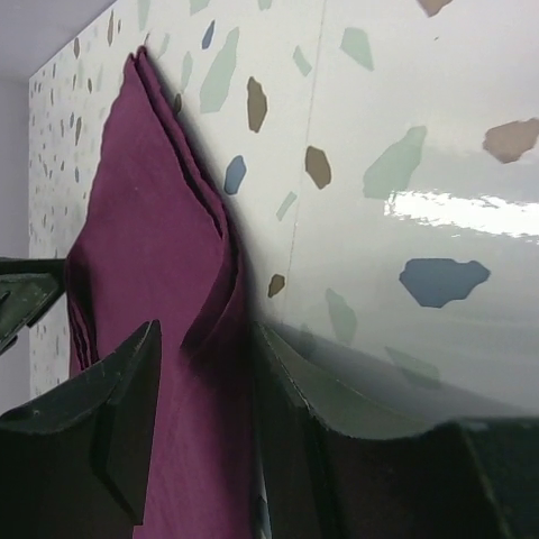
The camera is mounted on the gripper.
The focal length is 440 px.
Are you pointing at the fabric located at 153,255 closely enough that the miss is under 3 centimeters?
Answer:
No
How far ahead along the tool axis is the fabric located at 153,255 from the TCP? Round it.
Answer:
7 centimeters
